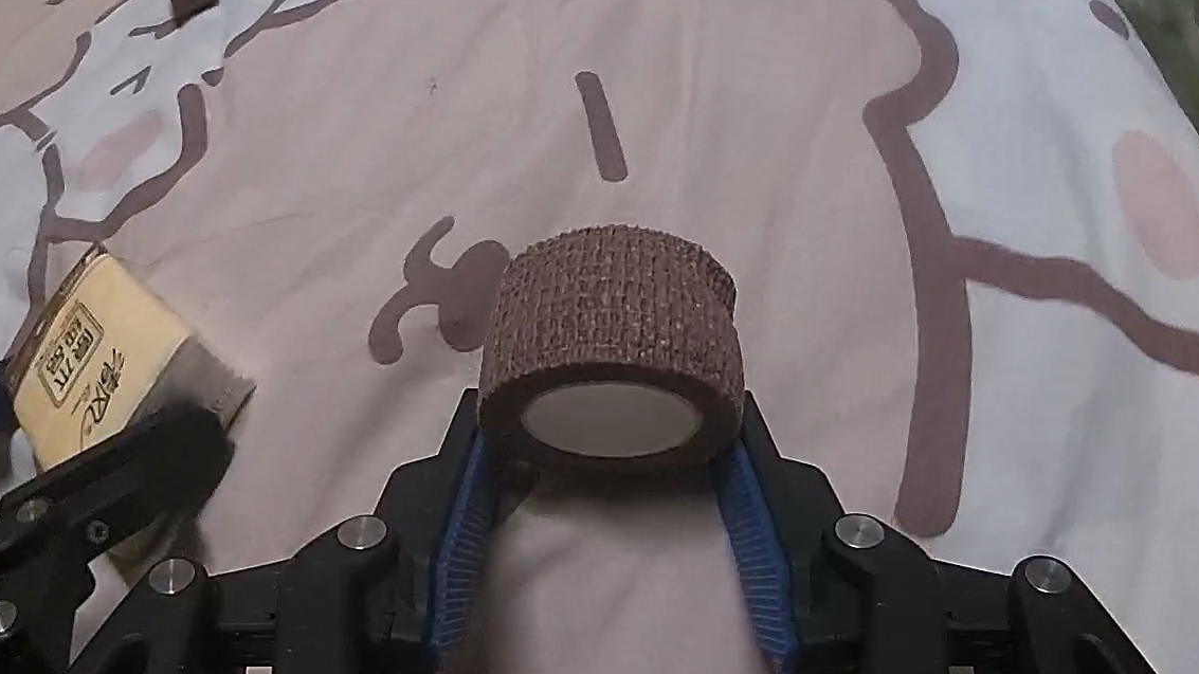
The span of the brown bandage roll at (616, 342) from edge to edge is 3.9cm.
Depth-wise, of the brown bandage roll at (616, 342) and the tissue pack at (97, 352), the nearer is the brown bandage roll.
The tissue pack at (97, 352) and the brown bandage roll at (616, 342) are 12.0cm apart.
